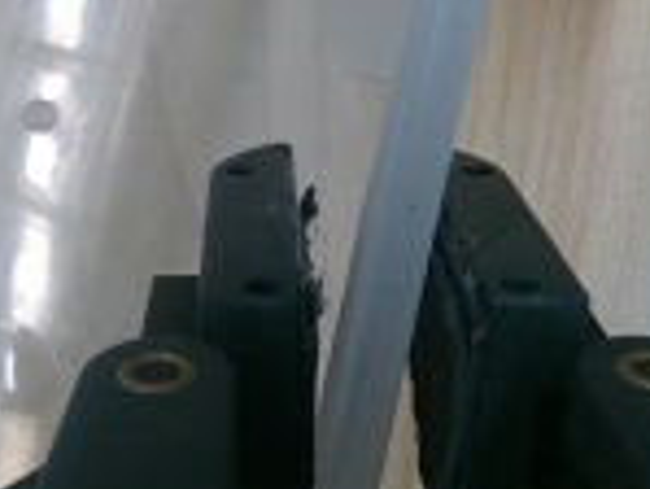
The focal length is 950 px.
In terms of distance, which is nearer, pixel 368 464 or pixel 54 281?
pixel 368 464

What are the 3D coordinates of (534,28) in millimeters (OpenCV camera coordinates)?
(36, -38, 167)

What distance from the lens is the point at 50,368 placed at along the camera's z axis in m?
0.172

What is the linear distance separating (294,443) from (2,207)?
0.111 metres

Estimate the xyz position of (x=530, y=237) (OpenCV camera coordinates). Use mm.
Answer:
(19, -1, 91)

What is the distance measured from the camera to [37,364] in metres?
0.172

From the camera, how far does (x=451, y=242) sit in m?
0.092

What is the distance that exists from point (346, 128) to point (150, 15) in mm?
43

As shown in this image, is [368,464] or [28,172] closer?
[368,464]

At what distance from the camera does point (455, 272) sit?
0.089m

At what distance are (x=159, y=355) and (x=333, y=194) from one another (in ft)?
0.306

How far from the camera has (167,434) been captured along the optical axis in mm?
70

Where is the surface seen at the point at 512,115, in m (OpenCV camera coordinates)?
(0.032, -0.022, 0.166)

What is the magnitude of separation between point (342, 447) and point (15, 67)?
0.395 feet

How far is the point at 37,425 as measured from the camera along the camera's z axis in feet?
0.564

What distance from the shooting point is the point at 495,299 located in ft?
0.264

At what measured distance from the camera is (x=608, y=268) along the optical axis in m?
0.164

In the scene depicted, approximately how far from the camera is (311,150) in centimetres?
16.9

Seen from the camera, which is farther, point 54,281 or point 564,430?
point 54,281

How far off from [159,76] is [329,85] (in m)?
0.032
